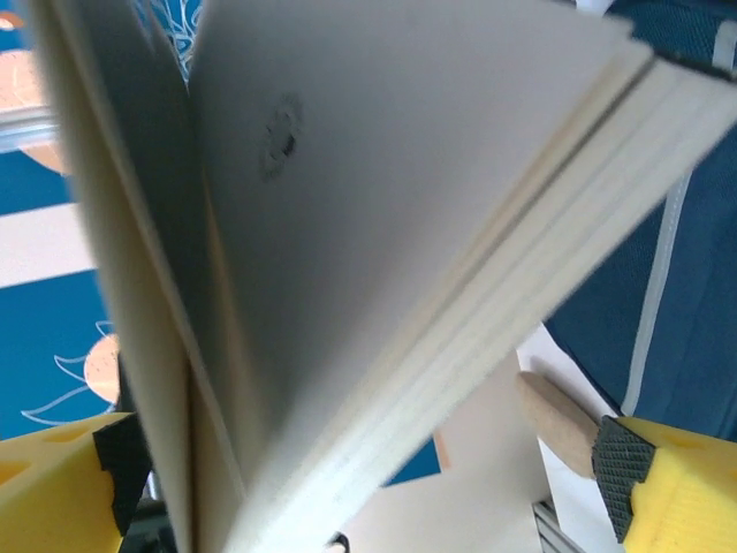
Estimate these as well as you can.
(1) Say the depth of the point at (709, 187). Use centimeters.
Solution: The range from the camera to the point at (709, 187) is 18.3cm.
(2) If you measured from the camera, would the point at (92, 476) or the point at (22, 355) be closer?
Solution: From the camera's viewpoint, the closer of the point at (92, 476) and the point at (22, 355) is the point at (92, 476).
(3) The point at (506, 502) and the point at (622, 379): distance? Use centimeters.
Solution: Taking depth into account, the point at (506, 502) and the point at (622, 379) are 46.9cm apart.
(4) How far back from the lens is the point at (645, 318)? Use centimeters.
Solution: Measured from the camera, the point at (645, 318) is 25.0cm away.
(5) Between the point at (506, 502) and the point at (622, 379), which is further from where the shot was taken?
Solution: Between the point at (622, 379) and the point at (506, 502), the more distant from the lens is the point at (506, 502).
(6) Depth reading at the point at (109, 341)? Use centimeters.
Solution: The point at (109, 341) has a depth from the camera of 66.1cm.
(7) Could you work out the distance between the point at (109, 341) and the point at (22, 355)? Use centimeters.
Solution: The straight-line distance between the point at (109, 341) and the point at (22, 355) is 12.0cm.
